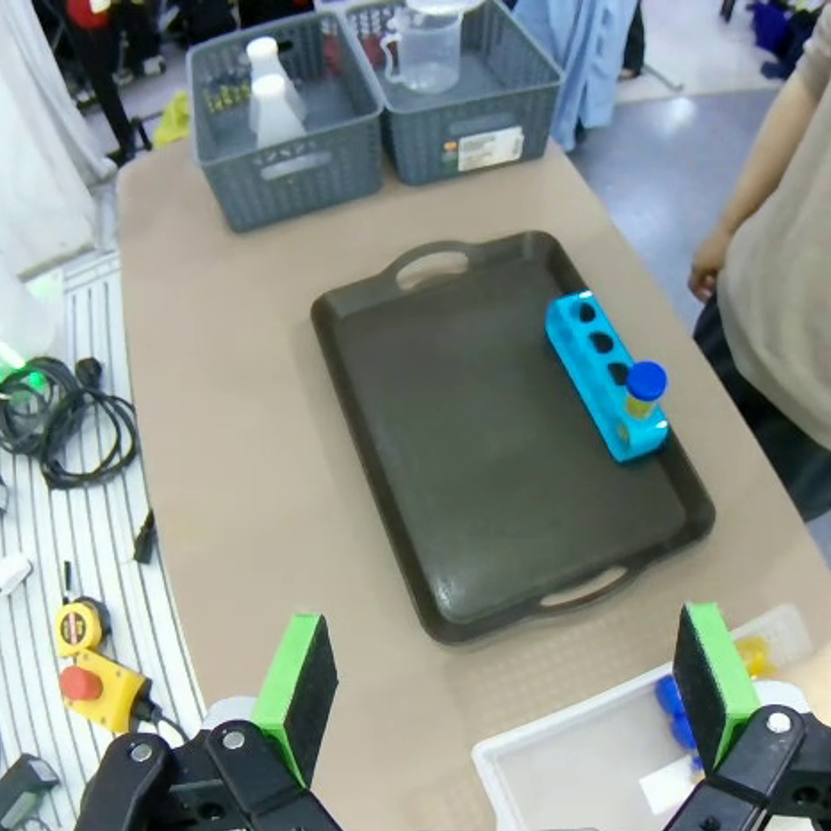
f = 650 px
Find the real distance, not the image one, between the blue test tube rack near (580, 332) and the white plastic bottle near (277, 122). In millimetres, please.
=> Approx. 461 millimeters.
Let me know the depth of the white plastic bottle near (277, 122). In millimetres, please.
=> Approx. 701 millimeters.
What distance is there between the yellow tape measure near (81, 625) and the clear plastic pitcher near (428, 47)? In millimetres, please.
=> Approx. 860 millimeters.
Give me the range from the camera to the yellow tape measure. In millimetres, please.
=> Approx. 619 millimeters.
